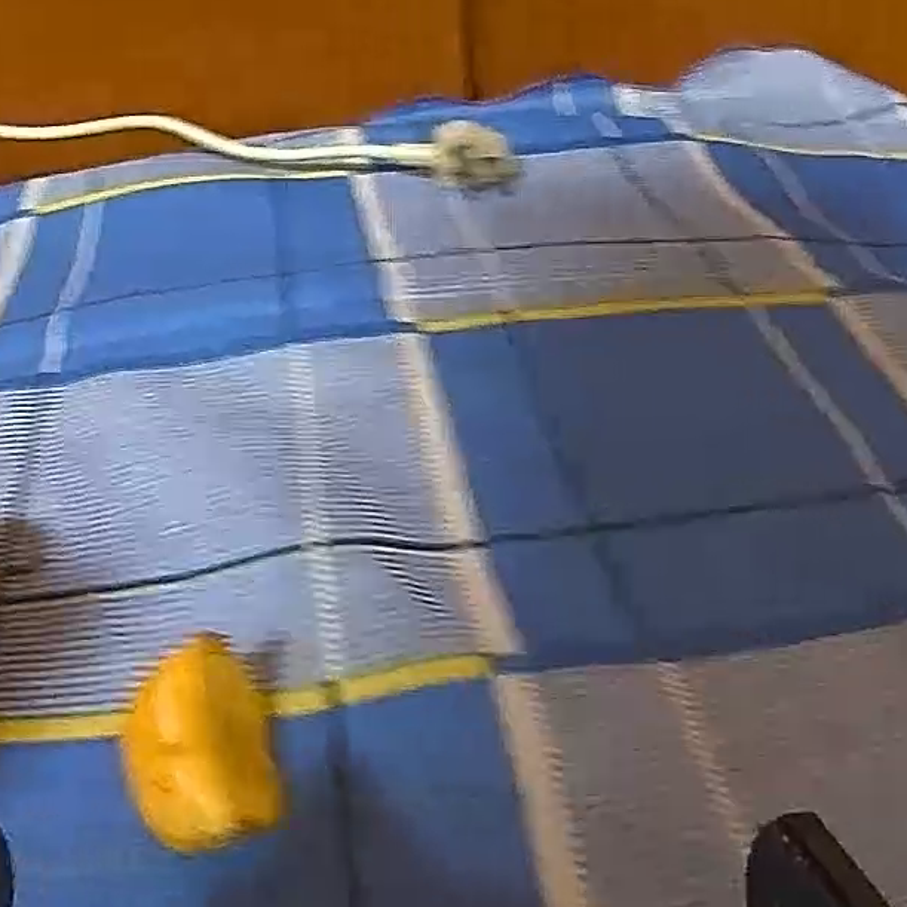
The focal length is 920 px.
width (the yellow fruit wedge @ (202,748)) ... 3.3 cm
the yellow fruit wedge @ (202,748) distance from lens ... 18.1 cm
